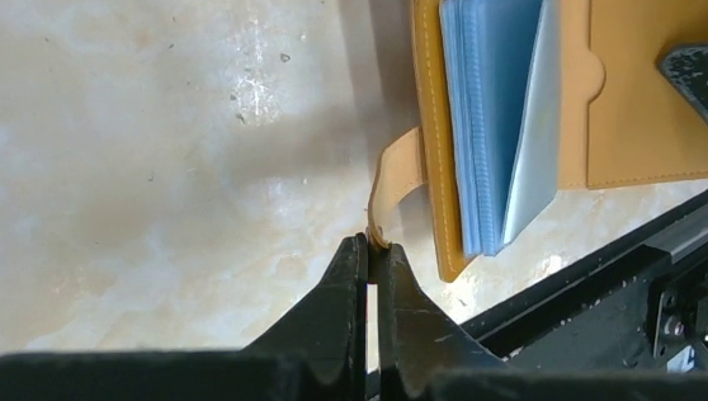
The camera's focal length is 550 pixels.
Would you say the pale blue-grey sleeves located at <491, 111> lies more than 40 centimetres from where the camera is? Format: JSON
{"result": false}
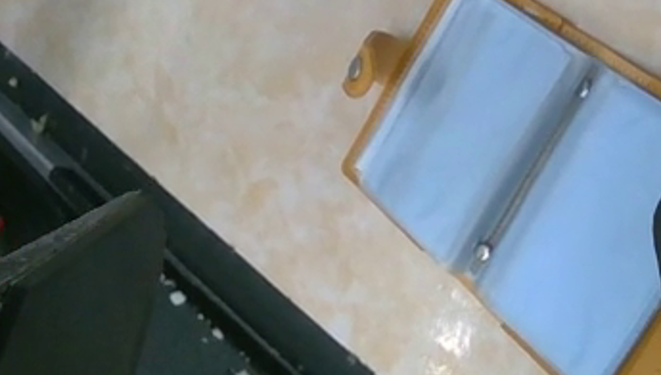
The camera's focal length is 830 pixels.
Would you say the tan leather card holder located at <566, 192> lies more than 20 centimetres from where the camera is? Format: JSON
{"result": true}
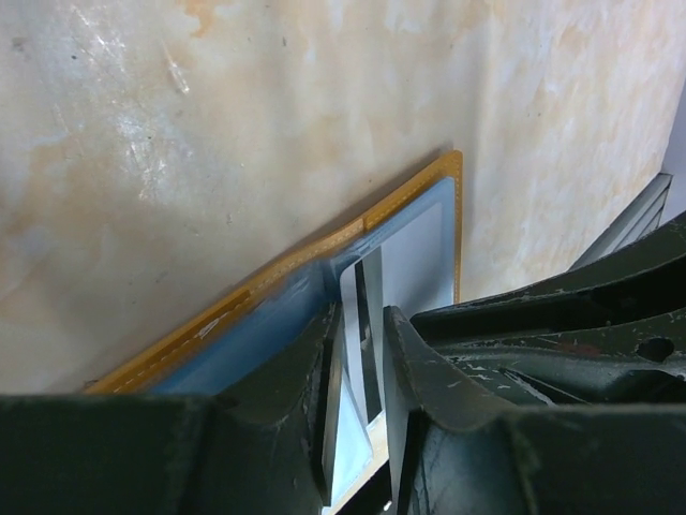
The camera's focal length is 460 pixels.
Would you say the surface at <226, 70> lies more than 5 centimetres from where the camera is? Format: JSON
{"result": true}
